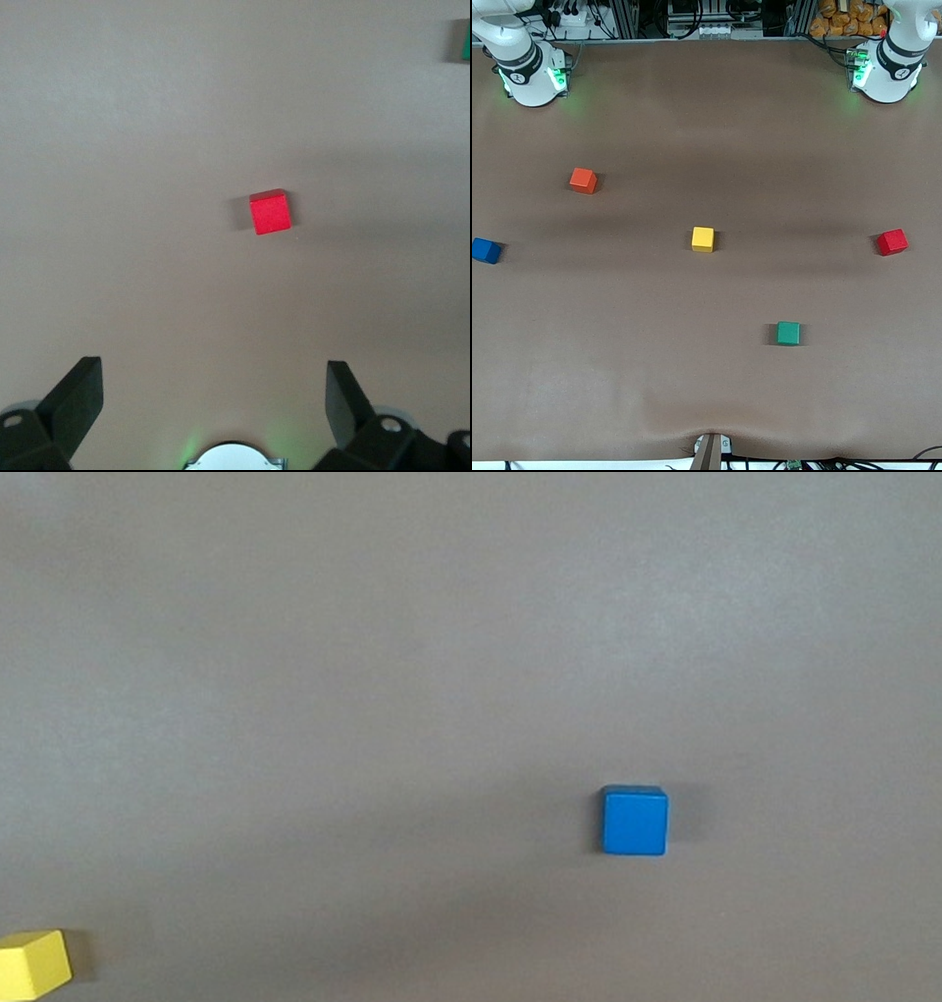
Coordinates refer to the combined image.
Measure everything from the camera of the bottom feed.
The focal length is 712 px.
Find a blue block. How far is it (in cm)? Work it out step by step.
Position in the image: (635, 823)
Edge pixels: (635, 788), (635, 856)
Span in pixels = 856 - 788 = 68 px
Real span: about 5.4 cm
Depth = focal length * real span / span in pixels = 712 * 5.4 / 68 = 56.5 cm
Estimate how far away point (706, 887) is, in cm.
61.5
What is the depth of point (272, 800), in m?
0.620
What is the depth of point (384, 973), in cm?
64.8
